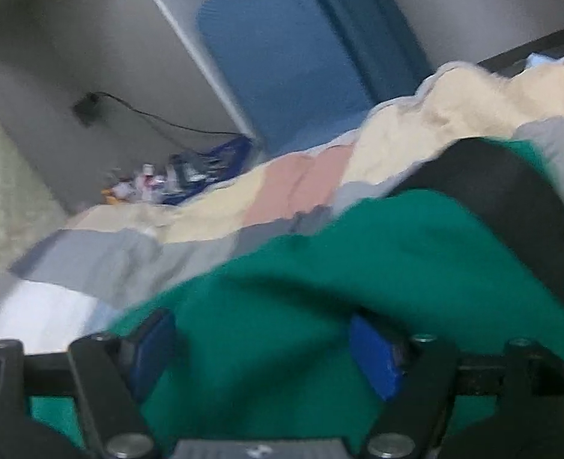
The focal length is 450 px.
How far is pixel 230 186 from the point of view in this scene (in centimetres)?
83.8

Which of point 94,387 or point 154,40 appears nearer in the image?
point 94,387

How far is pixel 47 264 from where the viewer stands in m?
0.754

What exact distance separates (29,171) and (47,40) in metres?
0.621

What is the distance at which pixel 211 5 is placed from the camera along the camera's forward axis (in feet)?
4.440

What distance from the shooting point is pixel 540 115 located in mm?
448

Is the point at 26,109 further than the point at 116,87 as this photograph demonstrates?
No

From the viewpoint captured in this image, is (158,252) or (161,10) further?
(161,10)

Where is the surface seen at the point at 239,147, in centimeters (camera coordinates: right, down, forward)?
(-14.3, -27.5, 147.3)

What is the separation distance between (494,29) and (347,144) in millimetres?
1911

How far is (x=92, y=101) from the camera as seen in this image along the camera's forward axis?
4.997 ft

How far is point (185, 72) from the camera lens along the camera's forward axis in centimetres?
146.8

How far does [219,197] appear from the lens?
83.3 centimetres

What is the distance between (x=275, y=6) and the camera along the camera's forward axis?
1325 millimetres

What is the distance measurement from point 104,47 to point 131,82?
17.1 cm

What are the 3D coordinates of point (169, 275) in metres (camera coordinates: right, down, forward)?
(-0.179, 0.073, 0.688)

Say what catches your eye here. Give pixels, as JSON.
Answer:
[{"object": "bunched green garment", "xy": [351, 272]}]

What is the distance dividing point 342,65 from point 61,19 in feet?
3.356
